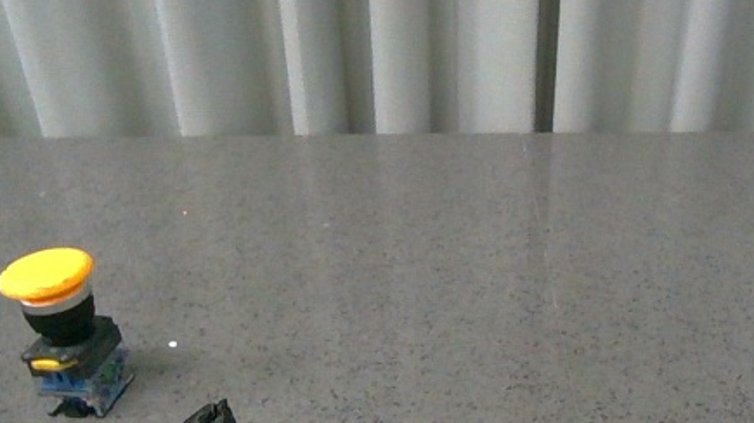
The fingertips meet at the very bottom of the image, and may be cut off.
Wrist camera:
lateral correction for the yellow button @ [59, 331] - Left: 184 millimeters
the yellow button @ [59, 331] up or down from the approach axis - Down
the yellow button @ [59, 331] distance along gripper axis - 182 millimeters
